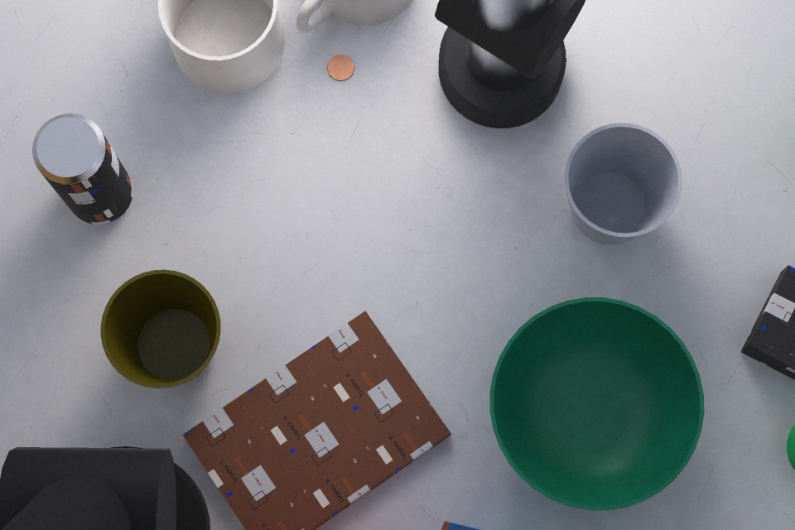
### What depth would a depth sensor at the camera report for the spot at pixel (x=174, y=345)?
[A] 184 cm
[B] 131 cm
B

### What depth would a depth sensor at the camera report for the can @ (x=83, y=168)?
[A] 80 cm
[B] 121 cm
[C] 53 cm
B

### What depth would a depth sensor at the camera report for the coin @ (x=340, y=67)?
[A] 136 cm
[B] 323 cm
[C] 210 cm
A

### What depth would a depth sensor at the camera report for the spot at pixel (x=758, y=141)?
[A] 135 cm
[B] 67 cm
A

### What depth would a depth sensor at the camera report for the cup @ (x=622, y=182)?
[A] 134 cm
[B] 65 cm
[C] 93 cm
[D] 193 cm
A

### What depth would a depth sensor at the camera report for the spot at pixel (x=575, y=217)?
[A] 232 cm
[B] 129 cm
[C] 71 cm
B

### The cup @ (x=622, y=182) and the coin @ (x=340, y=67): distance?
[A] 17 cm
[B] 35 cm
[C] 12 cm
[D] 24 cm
D

